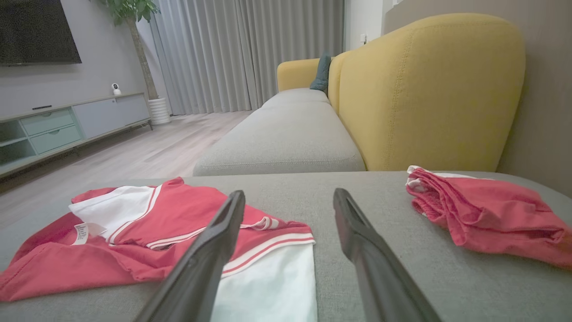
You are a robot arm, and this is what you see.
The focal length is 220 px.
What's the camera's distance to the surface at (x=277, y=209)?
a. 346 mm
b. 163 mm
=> a.
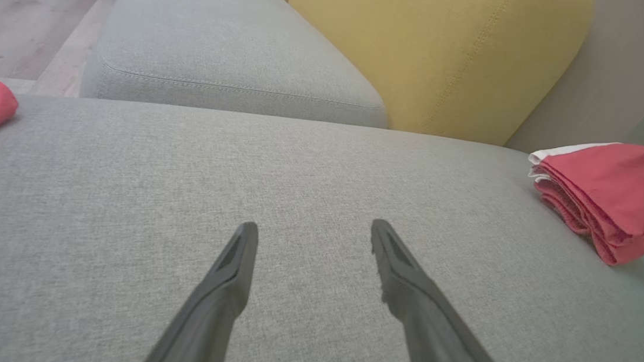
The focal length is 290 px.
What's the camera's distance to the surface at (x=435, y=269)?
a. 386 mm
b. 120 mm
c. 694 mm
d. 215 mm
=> d.
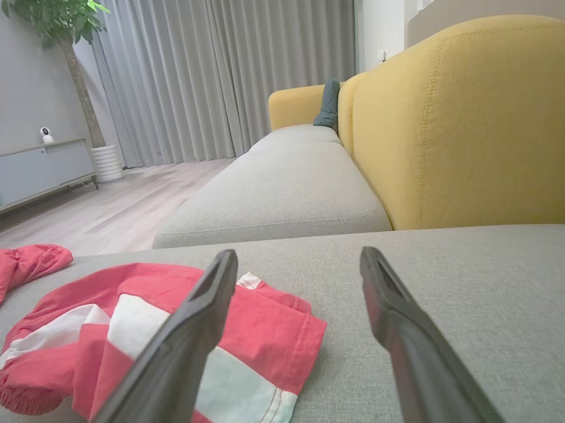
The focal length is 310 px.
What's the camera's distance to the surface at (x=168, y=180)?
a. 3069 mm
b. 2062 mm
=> a.
